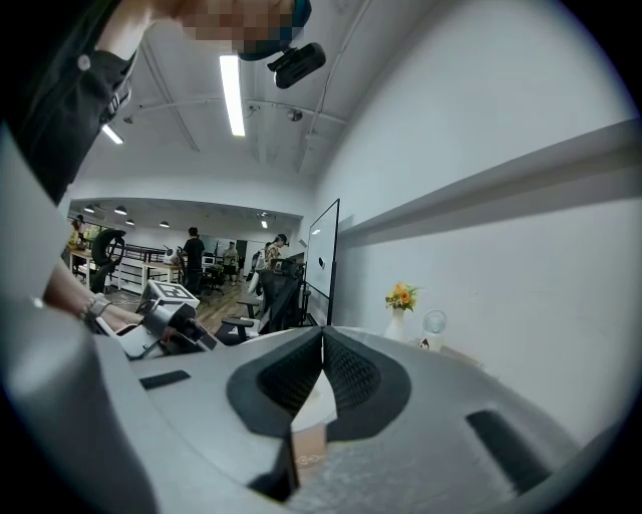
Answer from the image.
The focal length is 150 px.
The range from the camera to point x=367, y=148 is 43.6 inches.
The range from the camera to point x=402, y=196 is 29.2 inches.
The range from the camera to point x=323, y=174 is 95.8 inches.
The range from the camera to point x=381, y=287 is 41.3 inches.
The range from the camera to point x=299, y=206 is 115.1 inches.
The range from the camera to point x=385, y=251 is 41.4 inches.
